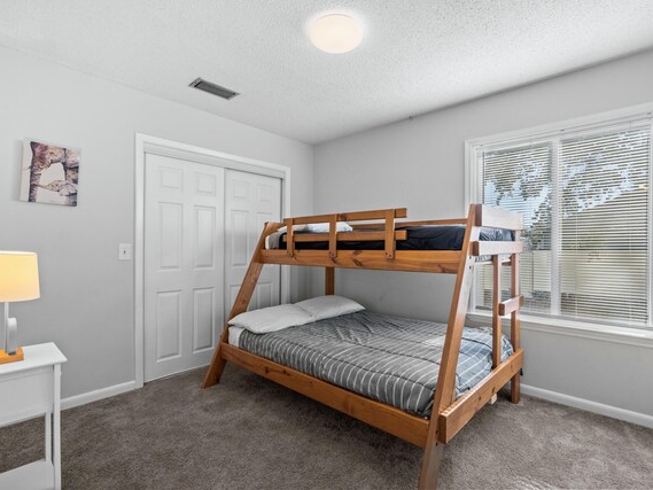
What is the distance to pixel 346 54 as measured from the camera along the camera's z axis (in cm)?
220

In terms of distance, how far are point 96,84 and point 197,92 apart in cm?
69

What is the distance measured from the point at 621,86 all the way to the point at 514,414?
89.2 inches

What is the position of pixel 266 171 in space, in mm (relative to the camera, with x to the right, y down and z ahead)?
(-633, -784, 3702)

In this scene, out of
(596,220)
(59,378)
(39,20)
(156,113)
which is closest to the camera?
(59,378)

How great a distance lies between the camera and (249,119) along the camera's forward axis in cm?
336

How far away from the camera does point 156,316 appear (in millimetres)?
2969

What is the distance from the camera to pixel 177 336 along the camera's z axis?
310cm

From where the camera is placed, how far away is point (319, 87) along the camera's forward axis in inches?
105

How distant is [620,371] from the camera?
2192mm

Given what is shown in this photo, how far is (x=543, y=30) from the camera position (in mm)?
1897

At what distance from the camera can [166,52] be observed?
222 cm

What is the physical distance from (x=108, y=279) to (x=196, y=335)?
3.11 ft

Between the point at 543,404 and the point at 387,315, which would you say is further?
the point at 387,315

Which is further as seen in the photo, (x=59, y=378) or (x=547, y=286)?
(x=547, y=286)

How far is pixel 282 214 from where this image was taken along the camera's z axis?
3.91 meters

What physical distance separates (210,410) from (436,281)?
207 cm

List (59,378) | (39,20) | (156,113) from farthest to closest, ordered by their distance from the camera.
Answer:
(156,113) > (39,20) > (59,378)

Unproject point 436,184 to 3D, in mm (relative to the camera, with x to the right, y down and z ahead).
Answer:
(1000, -549, 3086)

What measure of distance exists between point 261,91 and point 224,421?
2413 mm

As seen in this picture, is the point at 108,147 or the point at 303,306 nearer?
the point at 108,147

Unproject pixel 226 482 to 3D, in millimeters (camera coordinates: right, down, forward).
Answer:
(-479, 1146, 1673)

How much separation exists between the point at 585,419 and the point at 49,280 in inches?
144
